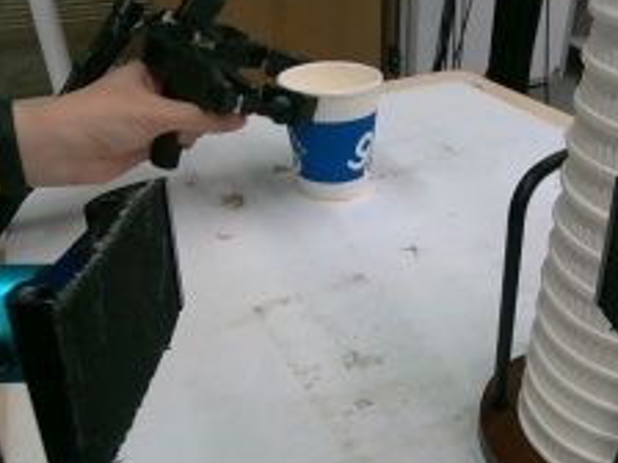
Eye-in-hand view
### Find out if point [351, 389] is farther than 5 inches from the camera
Yes.

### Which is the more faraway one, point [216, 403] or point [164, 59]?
Point [164, 59].

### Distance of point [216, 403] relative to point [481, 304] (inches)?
6.5 inches.

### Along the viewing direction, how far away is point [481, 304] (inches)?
14.0 inches.

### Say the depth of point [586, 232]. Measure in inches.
7.7 inches.

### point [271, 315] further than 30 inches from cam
No.

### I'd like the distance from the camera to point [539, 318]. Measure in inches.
9.2 inches.

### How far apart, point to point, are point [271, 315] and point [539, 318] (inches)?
6.7 inches.

